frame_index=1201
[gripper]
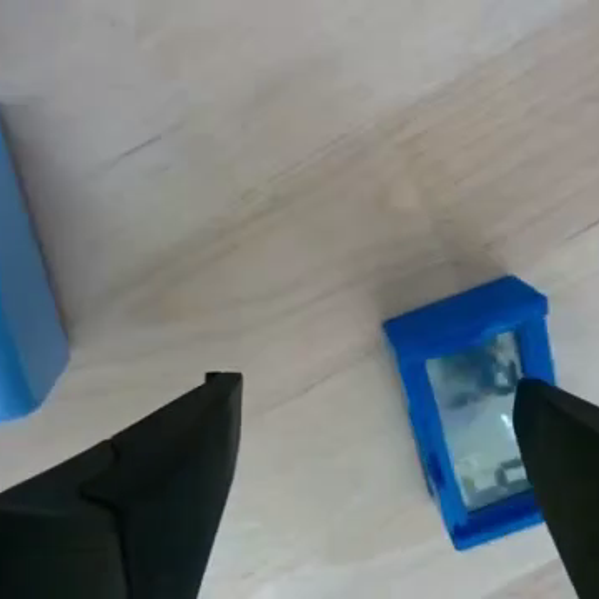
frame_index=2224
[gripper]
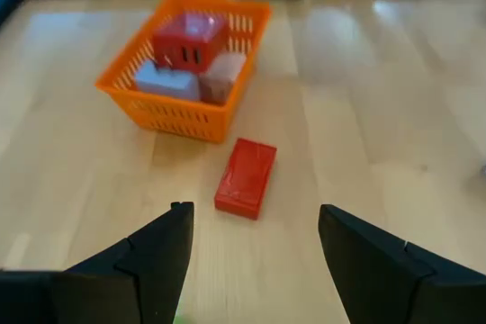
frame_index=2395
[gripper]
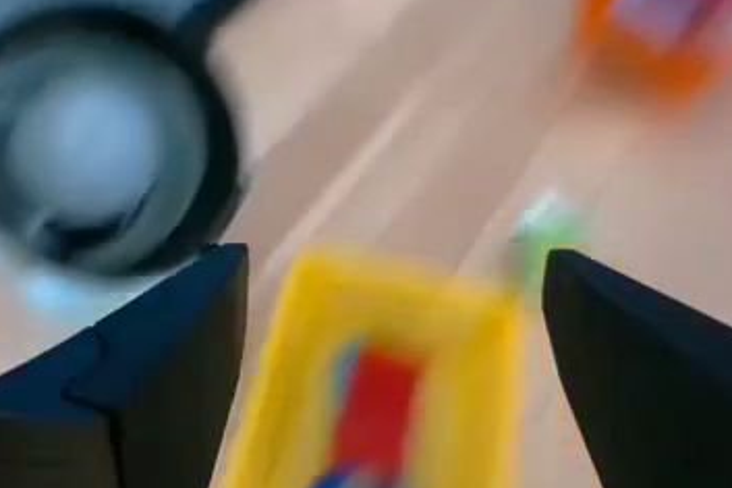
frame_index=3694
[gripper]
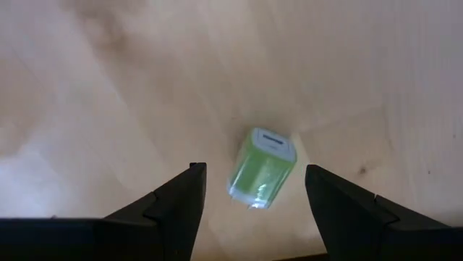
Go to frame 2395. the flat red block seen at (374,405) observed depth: 32 centimetres
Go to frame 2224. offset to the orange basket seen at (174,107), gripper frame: left: 5 centimetres / up: 2 centimetres / forward: 13 centimetres
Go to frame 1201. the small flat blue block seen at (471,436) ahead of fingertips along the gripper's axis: 2 centimetres
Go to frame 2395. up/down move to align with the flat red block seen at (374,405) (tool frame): down: 17 centimetres
